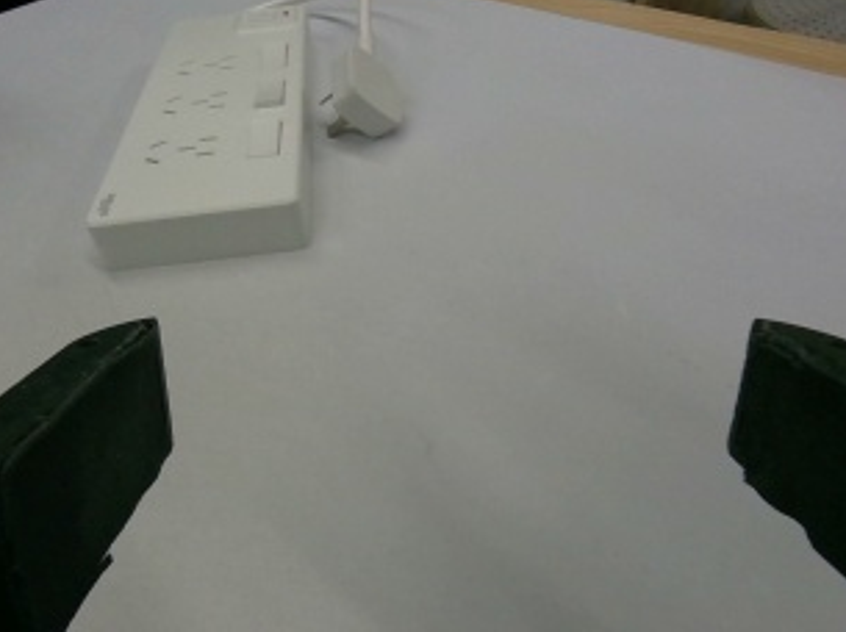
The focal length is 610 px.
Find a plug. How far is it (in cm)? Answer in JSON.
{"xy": [367, 98], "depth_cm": 28.6}
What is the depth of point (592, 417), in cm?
18.4
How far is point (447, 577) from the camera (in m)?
0.154
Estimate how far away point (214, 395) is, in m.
0.202
